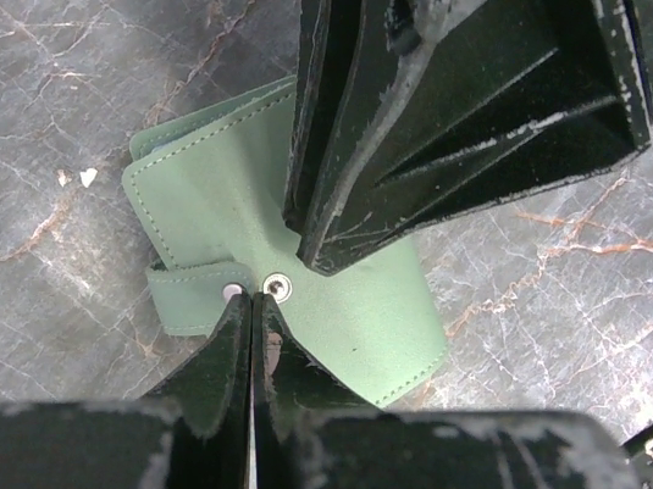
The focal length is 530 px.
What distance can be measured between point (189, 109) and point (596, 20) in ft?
0.385

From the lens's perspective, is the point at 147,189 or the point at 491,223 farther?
the point at 491,223

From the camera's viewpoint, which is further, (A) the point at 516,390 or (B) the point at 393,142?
(A) the point at 516,390

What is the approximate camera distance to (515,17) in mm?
97

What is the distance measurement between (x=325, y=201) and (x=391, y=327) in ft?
0.212

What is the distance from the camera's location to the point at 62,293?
6.40 inches

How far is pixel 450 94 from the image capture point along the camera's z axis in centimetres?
10.6

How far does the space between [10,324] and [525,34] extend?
16.3cm

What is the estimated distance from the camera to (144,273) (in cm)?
16.9

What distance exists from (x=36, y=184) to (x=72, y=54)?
4.2 cm

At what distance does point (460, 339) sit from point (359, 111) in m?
0.133

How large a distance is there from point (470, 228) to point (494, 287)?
2.6 centimetres

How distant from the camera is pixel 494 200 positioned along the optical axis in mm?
128

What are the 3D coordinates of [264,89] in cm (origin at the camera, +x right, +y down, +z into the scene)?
(-2.0, -5.0, 16.7)

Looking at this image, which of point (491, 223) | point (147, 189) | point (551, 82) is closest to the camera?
point (551, 82)

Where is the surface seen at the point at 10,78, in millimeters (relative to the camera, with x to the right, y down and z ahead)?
(-95, -50, 147)

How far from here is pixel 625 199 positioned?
220mm

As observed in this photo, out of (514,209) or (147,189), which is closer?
(147,189)

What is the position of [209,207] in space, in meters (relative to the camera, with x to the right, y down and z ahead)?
(-0.033, -0.010, 0.146)

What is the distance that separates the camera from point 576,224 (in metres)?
0.216

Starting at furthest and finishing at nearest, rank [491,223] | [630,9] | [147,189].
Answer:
1. [491,223]
2. [147,189]
3. [630,9]

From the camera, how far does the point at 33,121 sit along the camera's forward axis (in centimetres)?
15.1

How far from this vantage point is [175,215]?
14.6cm
